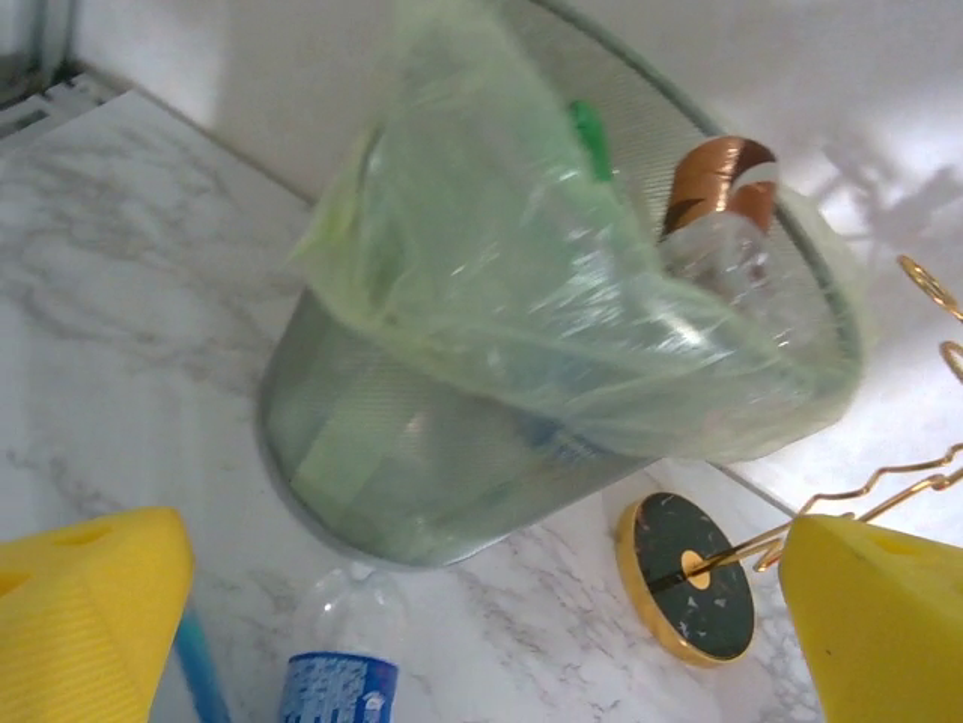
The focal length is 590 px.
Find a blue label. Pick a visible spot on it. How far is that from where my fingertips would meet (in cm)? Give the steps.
Where the fingertips would meet: pixel (485, 542), depth ≈ 9.5 cm
Blue label: pixel (328, 686), depth ≈ 28.0 cm
Ahead = object depth - fingertip depth = 28.0 - 9.5 = 18.5 cm
Right of the fingertips ≈ -7.3 cm
Down from the fingertips ≈ 12.7 cm
Straight-line distance = √(ahead² + right² + down²) = √(18.5² + (-7.3)² + 12.7²) = 23.6 cm
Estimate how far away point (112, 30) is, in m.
0.489
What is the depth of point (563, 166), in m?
0.164
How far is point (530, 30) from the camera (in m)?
0.332
